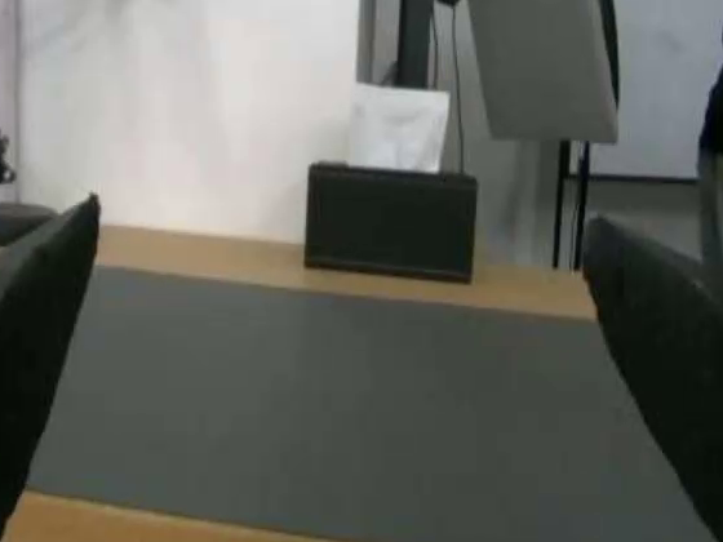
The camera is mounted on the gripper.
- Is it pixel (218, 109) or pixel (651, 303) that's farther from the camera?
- pixel (218, 109)
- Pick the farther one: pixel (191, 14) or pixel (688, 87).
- pixel (688, 87)
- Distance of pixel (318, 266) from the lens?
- 74.4 centimetres
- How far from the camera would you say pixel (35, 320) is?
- 9.6 centimetres
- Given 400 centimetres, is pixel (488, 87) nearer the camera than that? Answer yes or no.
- yes
